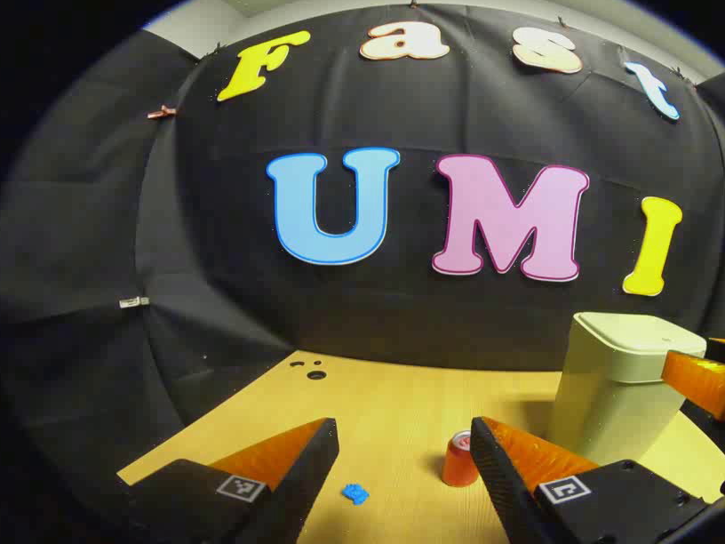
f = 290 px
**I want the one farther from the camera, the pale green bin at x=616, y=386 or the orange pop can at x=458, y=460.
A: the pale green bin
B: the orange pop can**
B

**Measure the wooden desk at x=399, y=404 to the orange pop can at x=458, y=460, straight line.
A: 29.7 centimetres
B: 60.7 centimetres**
A

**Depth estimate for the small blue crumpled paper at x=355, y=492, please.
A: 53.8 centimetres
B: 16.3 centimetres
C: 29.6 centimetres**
C

